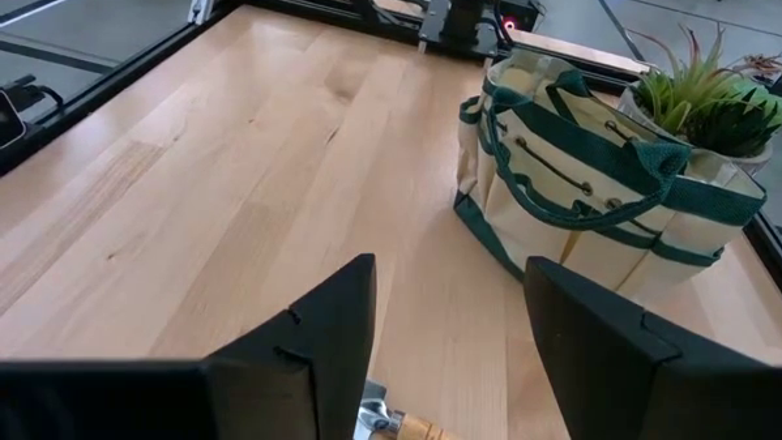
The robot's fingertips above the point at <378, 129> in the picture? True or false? false
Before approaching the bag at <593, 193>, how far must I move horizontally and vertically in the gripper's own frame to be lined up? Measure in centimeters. 10.3 to the right, 3.3 down
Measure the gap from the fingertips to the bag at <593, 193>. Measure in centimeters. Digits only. 19.4
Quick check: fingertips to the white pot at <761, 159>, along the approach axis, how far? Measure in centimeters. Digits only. 23.4
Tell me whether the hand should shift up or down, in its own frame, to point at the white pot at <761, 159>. down
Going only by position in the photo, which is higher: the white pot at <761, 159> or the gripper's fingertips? the white pot at <761, 159>
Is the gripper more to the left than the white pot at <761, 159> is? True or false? true
